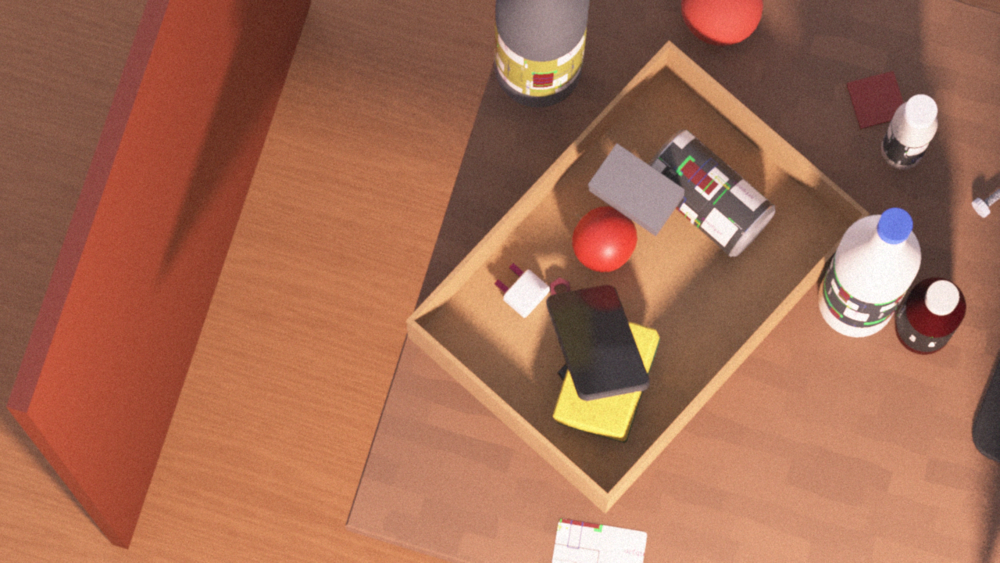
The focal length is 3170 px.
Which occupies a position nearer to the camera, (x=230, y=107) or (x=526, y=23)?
(x=526, y=23)

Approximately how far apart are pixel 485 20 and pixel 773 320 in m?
0.977

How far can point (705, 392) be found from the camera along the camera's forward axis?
119.06 inches

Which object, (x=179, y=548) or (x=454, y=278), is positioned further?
(x=179, y=548)

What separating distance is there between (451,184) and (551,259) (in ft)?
2.447

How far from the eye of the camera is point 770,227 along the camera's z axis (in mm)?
3135

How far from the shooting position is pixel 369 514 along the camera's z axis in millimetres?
3071

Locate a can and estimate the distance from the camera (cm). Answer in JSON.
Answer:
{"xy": [713, 193], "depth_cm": 307.5}

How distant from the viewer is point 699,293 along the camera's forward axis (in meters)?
3.120

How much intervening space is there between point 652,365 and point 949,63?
1.419ft

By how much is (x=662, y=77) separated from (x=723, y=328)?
0.263 meters

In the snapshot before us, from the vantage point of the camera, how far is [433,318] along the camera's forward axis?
311.2 centimetres

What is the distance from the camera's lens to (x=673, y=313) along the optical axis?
122.64 inches

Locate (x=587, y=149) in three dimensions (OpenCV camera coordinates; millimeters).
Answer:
(86, -131, 3142)

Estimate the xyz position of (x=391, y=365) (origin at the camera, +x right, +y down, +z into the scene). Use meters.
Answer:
(-0.131, 0.101, 3.806)

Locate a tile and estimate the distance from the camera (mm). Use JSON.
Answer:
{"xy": [875, 98], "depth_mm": 3165}

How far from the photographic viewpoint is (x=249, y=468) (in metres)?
3.777

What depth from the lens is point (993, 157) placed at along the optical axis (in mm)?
3156

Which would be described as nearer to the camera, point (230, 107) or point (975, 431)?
point (975, 431)
